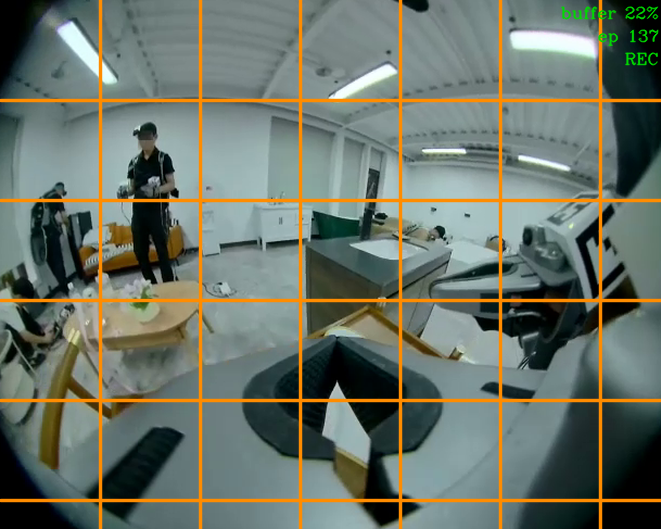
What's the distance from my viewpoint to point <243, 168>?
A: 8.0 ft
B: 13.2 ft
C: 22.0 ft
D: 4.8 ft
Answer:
A
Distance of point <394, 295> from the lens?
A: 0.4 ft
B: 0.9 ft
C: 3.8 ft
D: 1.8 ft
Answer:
D
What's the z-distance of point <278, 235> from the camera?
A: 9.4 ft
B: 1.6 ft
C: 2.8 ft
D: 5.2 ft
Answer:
A
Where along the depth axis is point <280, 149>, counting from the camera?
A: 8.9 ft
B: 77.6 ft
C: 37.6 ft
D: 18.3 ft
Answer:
A
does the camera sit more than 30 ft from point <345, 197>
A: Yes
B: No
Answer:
B
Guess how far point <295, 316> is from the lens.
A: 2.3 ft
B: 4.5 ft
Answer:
B
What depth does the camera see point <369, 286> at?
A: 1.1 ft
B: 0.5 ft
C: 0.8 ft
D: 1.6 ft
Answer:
D
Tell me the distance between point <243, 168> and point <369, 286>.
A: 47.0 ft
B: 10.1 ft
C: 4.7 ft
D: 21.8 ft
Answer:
B
